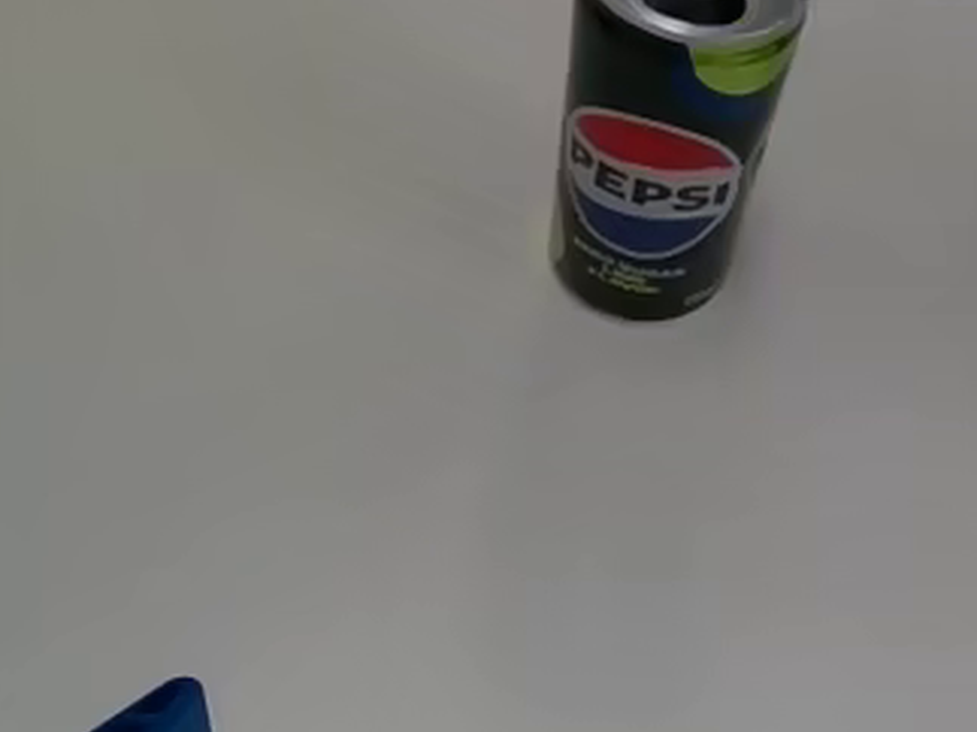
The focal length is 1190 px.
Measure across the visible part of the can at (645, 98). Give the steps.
Real size ~ 4.7 cm
Endpoints: (568, 87), (769, 118)
Apparent size = sqrt((769 - 568)**2 + (118 - 87)**2) = 203 px
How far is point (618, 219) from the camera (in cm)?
29.5
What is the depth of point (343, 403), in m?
0.302
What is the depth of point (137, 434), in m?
0.289
